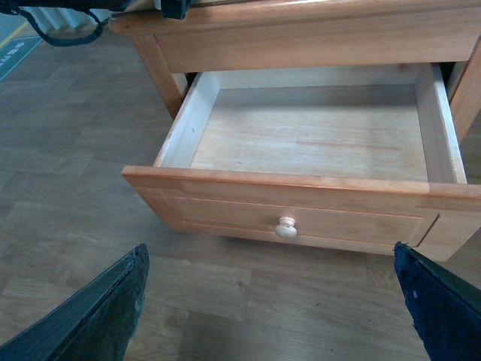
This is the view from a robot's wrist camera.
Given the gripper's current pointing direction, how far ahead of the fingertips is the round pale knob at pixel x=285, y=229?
around 7.2 in
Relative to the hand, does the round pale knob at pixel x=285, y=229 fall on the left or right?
right
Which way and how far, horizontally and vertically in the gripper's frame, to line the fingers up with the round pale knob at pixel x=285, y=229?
right: 1.6 in, down: 5.3 in
